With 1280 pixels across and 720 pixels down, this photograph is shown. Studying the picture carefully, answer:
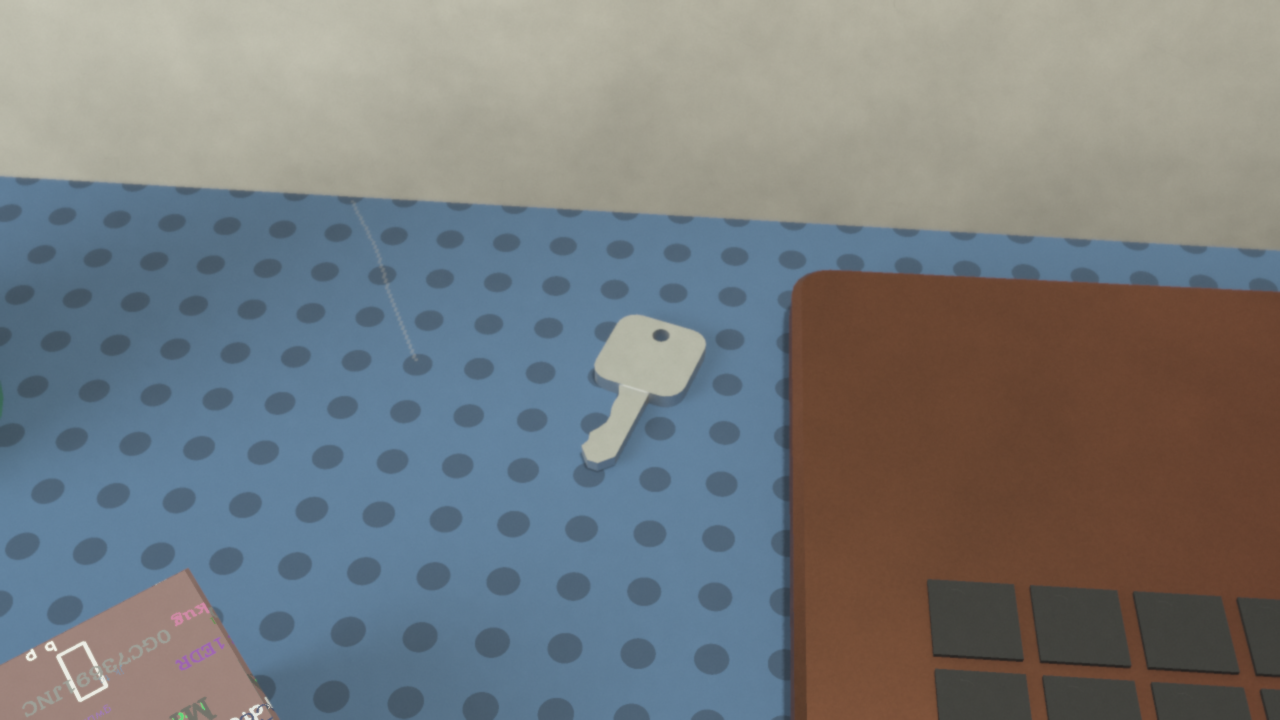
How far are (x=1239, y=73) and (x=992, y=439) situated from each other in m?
0.254

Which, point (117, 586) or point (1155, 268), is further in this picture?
point (1155, 268)

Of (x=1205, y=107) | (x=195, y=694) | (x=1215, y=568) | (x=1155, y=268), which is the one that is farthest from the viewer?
(x=1205, y=107)

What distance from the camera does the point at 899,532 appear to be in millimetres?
273

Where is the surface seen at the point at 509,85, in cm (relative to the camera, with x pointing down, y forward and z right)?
(-9.8, 50.5, -4.7)

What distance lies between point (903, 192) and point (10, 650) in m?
0.356

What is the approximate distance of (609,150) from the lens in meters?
0.523

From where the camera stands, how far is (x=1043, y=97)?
489 millimetres

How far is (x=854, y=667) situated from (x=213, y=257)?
0.611 feet

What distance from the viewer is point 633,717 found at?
0.260 m

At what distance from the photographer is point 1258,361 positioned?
0.304 m

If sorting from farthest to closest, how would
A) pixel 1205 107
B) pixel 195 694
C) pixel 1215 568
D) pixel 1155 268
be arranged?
1. pixel 1205 107
2. pixel 1155 268
3. pixel 1215 568
4. pixel 195 694

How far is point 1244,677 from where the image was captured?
252 millimetres

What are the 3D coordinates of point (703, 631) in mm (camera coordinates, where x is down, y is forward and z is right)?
(52, 272, 12)

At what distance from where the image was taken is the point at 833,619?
0.851ft

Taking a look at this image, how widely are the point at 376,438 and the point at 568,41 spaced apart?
0.226 metres

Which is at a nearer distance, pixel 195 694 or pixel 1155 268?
pixel 195 694

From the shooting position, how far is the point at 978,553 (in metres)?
0.270

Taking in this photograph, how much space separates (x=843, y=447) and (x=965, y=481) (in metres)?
0.025

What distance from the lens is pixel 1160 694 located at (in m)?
0.248

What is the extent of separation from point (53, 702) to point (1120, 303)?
230mm

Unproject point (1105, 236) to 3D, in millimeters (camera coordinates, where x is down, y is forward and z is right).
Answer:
(-47, 533, 175)
